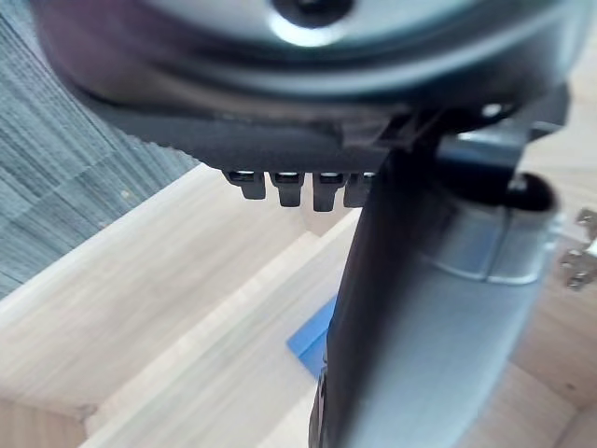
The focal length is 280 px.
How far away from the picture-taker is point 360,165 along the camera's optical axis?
0.236 feet

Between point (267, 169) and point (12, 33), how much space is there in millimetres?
638

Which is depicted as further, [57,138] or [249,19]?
[57,138]

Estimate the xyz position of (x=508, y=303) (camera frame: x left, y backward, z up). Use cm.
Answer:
(-2.9, -4.0, -0.9)

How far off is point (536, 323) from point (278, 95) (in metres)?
0.50

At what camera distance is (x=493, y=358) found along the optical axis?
46 mm

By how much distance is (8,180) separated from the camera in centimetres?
49.7

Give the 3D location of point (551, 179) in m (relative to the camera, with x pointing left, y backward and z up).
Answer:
(-0.244, -0.281, 0.060)

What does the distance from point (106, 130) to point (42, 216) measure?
0.21 m

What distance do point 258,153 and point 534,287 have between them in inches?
2.31

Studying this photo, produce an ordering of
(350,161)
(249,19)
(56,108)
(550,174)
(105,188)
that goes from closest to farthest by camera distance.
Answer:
(249,19) → (350,161) → (550,174) → (56,108) → (105,188)

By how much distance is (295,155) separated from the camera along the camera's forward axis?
6.6cm

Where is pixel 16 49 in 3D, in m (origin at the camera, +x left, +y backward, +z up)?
(0.473, -0.426, 0.305)

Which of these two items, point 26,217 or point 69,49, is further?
point 26,217

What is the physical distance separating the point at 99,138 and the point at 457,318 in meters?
0.71

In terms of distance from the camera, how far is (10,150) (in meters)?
0.48

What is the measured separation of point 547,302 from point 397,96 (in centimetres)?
44.5

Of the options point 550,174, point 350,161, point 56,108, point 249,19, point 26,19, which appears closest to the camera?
point 249,19

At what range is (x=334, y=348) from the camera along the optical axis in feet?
0.22

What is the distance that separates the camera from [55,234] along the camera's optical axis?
0.58 metres

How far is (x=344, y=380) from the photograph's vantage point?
0.198ft

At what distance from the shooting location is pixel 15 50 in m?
0.43
